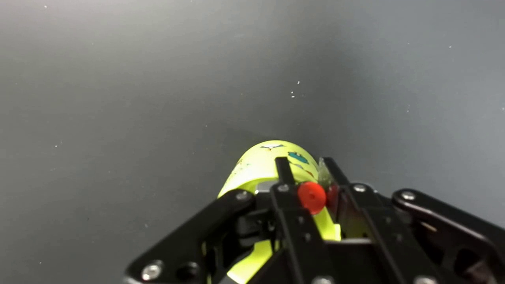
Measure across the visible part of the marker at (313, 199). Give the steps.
Real size ~ 1.7 cm
Endpoints: (306, 182), (319, 212)
Size in the image = sqrt((319 - 306)**2 + (212 - 182)**2) = 33 px
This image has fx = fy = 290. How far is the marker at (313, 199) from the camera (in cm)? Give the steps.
Distance = focal length * real size / size in the image = 290 * 1.7 / 33 = 14.9 cm
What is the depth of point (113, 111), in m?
0.282
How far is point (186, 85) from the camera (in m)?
0.268
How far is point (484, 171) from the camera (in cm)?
25.8
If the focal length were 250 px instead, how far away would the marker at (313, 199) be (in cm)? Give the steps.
Distance = focal length * real size / size in the image = 250 * 1.7 / 33 = 12.9 cm
